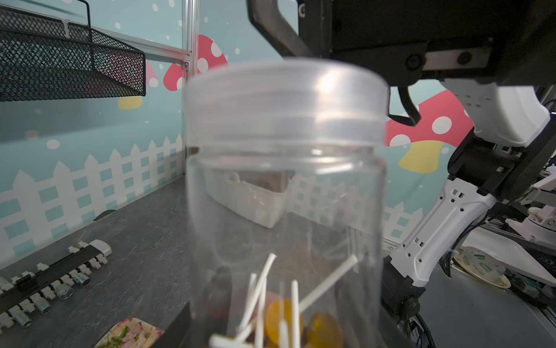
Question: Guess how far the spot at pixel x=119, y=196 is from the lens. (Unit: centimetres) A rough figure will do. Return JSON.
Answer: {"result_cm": 61}

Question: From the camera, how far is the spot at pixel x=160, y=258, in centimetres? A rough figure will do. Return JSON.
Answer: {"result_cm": 47}

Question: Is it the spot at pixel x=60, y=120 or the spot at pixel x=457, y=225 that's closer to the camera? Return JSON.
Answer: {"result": "spot at pixel x=457, y=225"}

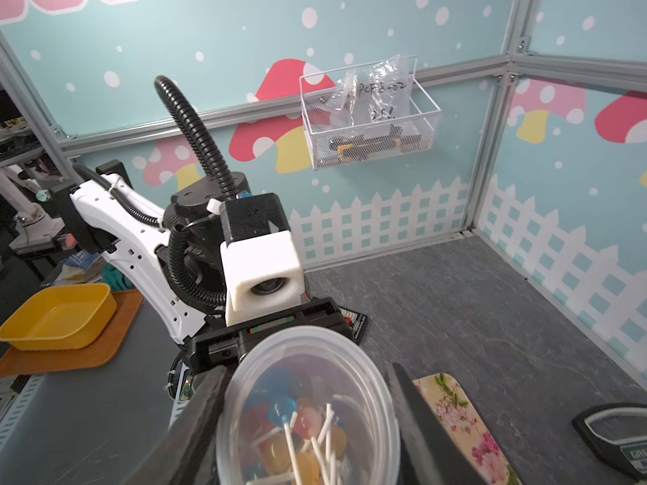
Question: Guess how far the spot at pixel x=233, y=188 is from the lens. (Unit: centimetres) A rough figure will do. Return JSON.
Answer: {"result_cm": 16}

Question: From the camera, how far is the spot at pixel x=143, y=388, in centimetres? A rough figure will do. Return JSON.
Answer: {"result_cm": 55}

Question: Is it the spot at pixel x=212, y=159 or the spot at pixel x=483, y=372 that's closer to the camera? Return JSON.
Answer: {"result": "spot at pixel x=212, y=159"}

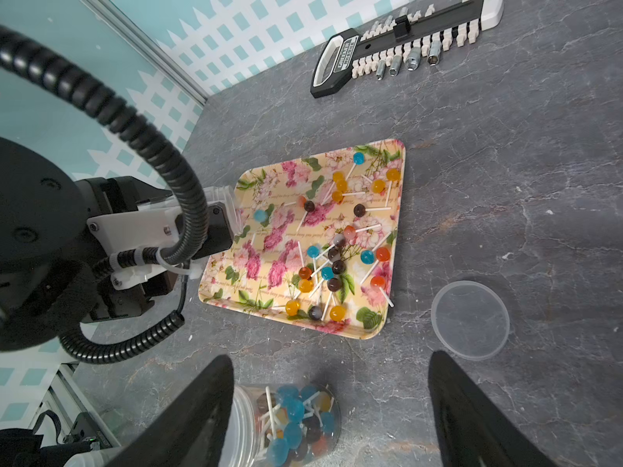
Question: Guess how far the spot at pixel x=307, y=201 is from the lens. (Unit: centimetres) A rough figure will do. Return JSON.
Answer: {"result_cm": 35}

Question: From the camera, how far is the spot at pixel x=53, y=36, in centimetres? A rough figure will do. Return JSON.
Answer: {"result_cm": 59}

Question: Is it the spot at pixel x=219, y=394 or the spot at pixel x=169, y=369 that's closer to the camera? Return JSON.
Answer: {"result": "spot at pixel x=219, y=394"}

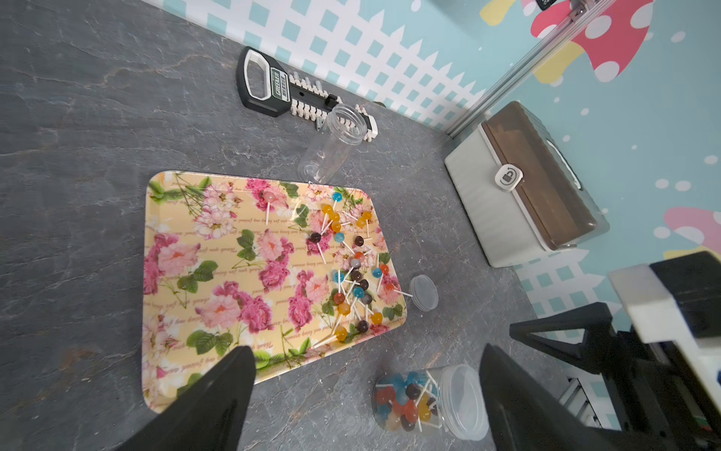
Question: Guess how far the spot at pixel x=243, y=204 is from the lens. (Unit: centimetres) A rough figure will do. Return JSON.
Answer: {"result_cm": 31}

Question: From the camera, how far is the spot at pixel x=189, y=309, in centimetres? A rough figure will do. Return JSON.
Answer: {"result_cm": 23}

